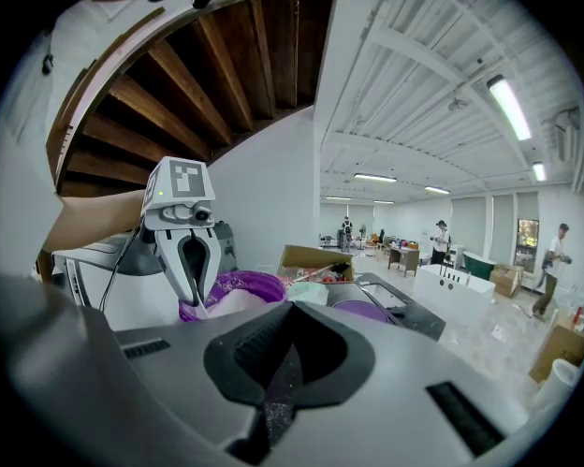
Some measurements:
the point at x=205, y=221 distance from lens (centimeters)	19.1
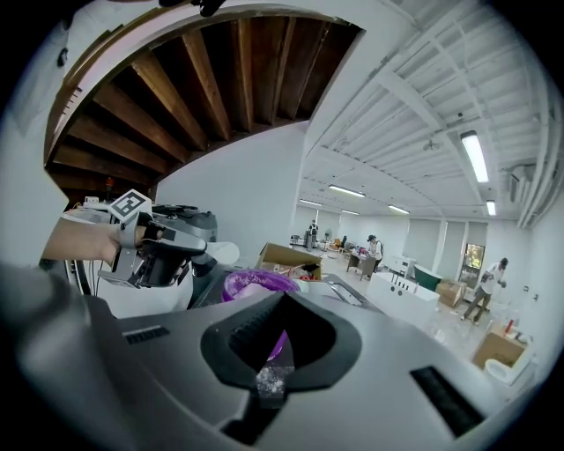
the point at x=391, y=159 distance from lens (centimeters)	194.0
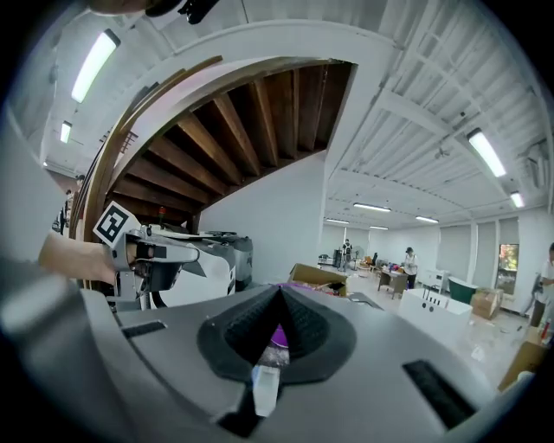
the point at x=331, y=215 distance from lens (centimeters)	490.5
